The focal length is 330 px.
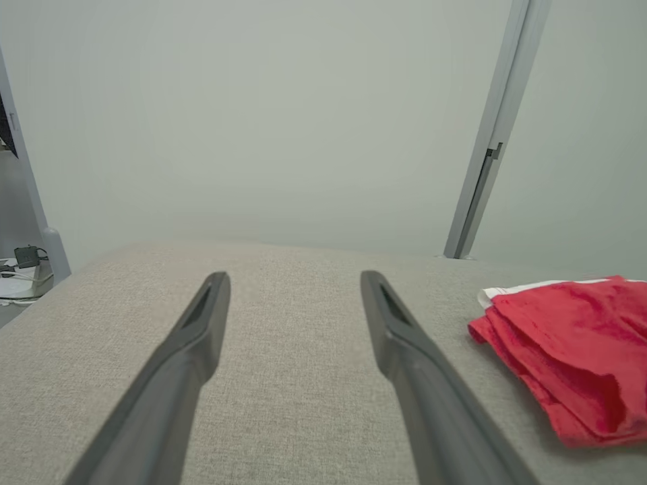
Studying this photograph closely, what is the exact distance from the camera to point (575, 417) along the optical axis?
0.677ft

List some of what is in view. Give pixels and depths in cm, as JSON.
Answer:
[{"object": "garment", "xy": [600, 351], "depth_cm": 23.6}]

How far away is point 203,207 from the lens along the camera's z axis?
0.765 metres

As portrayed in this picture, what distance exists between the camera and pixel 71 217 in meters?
0.774

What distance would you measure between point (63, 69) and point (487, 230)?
982 mm

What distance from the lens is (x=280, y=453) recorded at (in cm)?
20.4

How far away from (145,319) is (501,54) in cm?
77.4

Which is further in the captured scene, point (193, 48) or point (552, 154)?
point (552, 154)

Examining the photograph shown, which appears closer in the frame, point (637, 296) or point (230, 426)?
point (230, 426)

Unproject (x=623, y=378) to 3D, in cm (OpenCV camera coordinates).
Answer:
(18.5, 8.4, 20.3)

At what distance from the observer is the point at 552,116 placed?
71.4 centimetres

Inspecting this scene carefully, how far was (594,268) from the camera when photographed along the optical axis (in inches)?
32.93

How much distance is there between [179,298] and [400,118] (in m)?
0.573

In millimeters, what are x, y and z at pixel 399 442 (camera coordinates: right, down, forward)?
(52, 135, 218)

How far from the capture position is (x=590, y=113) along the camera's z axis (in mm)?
710

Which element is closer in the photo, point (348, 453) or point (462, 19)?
point (348, 453)

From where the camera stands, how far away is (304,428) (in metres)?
0.222

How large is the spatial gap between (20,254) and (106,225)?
0.567 meters
